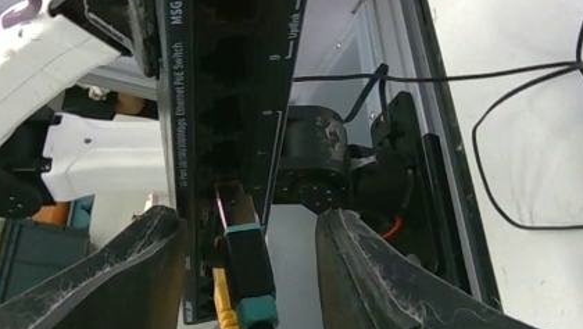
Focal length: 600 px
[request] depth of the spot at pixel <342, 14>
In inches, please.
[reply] ~31.1 in
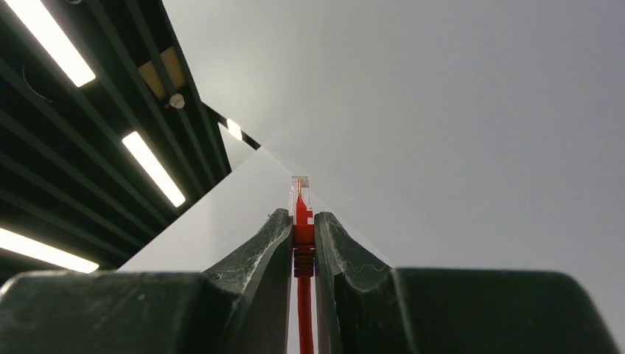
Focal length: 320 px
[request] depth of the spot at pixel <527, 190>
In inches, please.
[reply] ~15.5 in
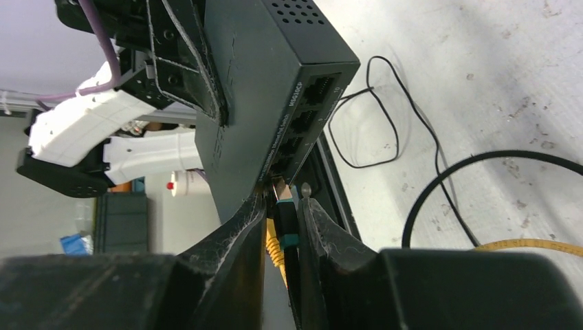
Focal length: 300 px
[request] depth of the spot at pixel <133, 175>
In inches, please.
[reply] ~18.7 in
